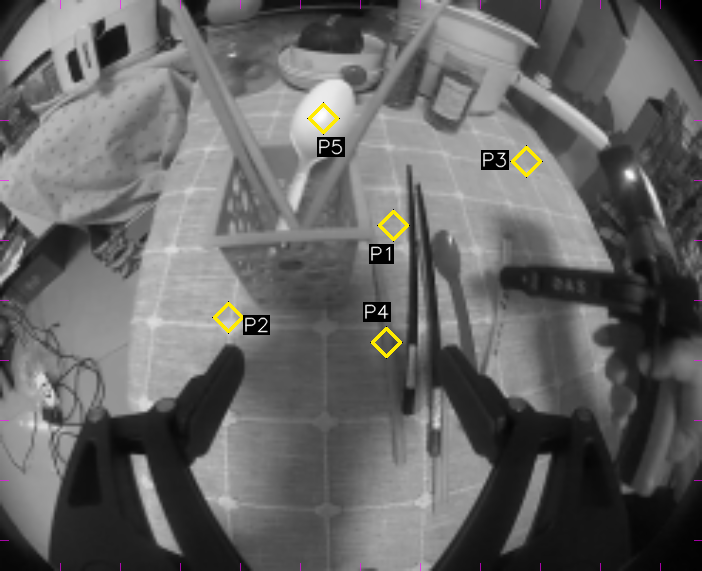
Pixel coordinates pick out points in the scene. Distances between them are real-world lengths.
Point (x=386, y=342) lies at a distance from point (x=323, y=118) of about 16 centimeters.
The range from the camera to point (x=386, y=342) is 19 centimeters.
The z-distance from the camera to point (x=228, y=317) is 20 centimeters.
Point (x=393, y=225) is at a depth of 24 centimeters.
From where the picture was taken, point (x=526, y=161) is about 32 centimeters away.
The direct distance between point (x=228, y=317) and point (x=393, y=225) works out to 16 centimeters.
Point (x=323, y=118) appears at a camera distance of 13 centimeters.
